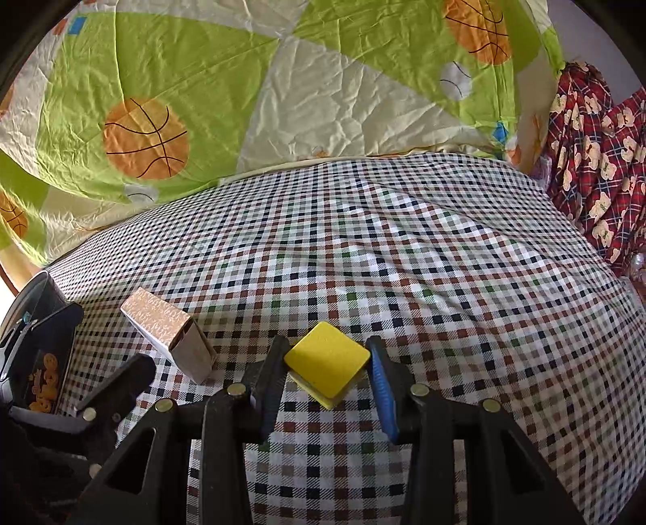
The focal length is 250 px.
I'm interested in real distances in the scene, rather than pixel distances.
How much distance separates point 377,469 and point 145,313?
0.540 ft

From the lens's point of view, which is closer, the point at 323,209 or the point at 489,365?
the point at 489,365

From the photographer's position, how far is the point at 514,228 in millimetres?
205

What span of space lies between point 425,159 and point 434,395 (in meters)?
0.350

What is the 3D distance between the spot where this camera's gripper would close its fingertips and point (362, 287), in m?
0.061

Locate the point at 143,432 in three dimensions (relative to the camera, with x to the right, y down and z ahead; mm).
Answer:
(-54, 46, 48)

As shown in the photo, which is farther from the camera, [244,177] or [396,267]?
[244,177]

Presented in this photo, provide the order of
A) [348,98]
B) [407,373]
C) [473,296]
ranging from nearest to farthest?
[407,373]
[473,296]
[348,98]

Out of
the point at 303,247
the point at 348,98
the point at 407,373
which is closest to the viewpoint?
the point at 407,373

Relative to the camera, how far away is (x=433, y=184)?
0.271 metres

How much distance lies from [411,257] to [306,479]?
175mm

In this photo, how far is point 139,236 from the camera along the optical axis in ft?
0.988

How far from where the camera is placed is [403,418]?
0.065 meters

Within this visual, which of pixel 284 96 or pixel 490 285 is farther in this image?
pixel 284 96

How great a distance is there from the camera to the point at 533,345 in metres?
0.122

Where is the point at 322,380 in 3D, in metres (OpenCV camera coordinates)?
(-0.001, 0.043, 0.098)

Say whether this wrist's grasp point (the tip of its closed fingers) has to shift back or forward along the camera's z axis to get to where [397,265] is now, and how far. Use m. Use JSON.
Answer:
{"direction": "forward", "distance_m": 0.061}

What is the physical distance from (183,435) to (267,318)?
0.374 ft

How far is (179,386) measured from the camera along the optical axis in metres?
0.136

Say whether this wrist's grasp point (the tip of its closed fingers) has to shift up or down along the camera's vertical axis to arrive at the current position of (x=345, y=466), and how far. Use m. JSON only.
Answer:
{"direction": "down", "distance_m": 0.057}

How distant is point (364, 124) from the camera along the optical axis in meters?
0.309

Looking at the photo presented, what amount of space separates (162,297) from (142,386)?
133 mm

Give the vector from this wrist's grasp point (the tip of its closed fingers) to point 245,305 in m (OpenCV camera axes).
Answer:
(-0.062, -0.016, 0.052)

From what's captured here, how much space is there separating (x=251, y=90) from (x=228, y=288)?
0.267 meters

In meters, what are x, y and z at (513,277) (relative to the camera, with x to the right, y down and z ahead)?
(0.157, -0.001, 0.164)

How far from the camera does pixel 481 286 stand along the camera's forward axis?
6.44 inches

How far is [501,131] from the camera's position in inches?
11.36
